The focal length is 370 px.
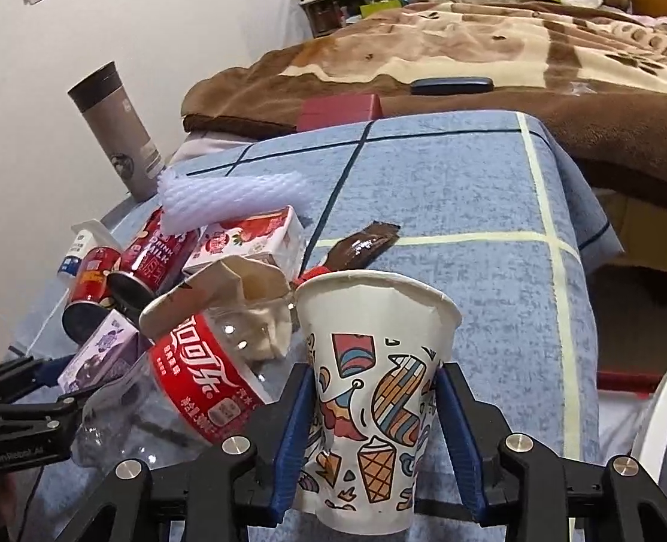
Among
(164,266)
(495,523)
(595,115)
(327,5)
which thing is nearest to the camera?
(495,523)

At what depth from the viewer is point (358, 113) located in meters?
0.430

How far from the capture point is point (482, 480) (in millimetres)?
63

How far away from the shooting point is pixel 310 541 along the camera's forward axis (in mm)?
119

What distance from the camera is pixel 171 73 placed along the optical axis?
123.3 centimetres

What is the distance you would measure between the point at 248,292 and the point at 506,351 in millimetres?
130

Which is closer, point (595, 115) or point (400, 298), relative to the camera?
point (400, 298)

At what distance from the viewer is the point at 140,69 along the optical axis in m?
1.102

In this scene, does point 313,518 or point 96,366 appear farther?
point 96,366

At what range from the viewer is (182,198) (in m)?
0.224

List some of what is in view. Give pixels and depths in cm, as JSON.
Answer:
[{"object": "patterned paper cup", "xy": [375, 396], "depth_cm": 9.7}, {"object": "brown blanket", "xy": [590, 84], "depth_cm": 41.8}]

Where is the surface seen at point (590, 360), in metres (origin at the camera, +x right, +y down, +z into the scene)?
(0.116, 0.040, 0.135)

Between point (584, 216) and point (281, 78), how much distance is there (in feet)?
2.221

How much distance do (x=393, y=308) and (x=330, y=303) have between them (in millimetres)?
18

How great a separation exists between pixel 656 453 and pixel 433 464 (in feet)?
0.307

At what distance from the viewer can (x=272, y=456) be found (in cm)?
7.2

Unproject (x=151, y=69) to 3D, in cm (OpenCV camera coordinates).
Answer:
(-71.8, -77.1, 114.0)

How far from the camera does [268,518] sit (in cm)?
6.2
